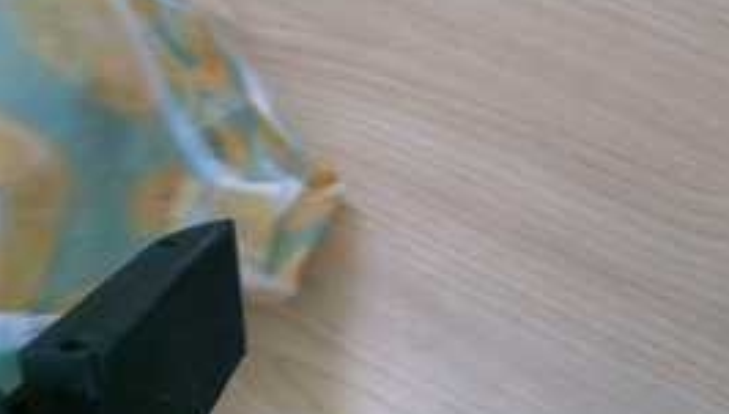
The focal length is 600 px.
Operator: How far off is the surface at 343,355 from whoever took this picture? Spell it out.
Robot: eighteen centimetres
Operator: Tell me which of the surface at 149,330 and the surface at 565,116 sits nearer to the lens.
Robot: the surface at 149,330
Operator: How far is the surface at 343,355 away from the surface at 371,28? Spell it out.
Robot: fifteen centimetres
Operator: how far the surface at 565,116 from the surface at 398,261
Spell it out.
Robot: nine centimetres
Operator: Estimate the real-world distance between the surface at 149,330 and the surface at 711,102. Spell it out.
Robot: twenty-two centimetres
